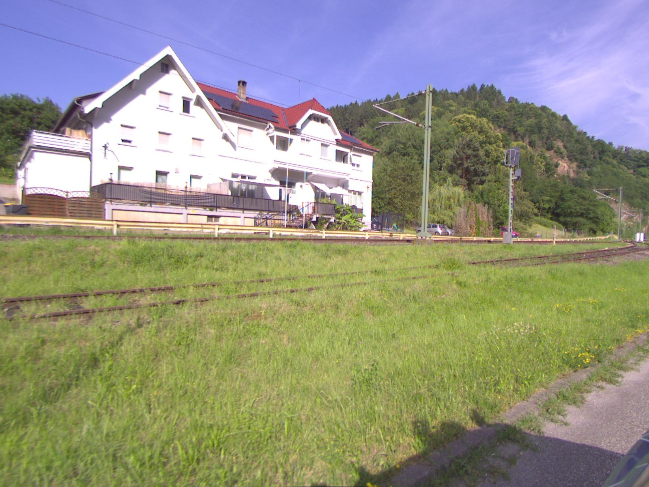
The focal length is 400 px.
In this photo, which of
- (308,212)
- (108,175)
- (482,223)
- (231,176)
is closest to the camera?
(108,175)

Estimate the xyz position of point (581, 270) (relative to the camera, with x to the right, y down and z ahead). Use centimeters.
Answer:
(875, 90, 1361)

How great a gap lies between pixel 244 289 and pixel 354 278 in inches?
105

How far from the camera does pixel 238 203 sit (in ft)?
92.8

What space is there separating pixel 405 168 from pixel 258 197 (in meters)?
36.6

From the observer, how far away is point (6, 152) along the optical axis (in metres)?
68.7

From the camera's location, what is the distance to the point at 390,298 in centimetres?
700

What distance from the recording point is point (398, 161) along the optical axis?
219 feet

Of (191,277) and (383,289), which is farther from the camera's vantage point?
(191,277)

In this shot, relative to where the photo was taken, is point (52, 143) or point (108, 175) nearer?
point (52, 143)

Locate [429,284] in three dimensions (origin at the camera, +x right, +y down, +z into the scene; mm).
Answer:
(2195, 821, 8415)

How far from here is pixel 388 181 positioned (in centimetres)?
6006

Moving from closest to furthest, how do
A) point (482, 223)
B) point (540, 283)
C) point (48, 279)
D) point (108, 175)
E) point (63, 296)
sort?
1. point (63, 296)
2. point (48, 279)
3. point (540, 283)
4. point (108, 175)
5. point (482, 223)

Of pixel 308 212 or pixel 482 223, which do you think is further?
pixel 482 223

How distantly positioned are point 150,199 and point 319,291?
20.3 m

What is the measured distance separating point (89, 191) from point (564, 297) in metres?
23.2

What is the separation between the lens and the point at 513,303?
28.0ft

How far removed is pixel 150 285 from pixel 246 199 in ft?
69.4

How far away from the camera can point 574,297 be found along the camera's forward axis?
345 inches

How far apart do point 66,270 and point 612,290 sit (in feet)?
41.9

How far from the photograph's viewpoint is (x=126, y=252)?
9812 mm

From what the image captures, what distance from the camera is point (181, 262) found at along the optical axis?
33.6ft

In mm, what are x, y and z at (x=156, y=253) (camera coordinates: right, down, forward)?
(-4172, 234, 10059)
